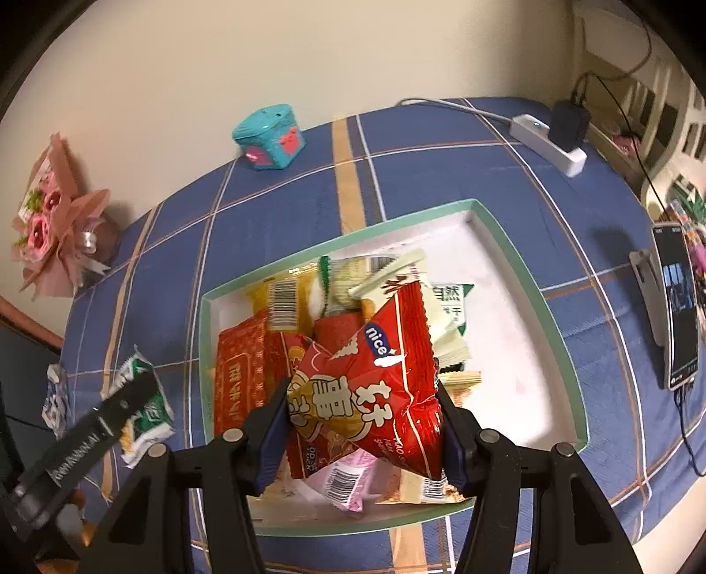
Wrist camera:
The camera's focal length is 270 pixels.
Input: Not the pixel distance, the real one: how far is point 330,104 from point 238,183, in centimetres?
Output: 20.5 cm
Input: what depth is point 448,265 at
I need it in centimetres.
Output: 23.1 cm
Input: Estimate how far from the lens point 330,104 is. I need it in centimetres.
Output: 36.3 cm
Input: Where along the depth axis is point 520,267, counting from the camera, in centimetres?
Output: 19.0 cm
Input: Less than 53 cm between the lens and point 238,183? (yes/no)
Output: yes
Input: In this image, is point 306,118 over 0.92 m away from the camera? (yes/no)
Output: no
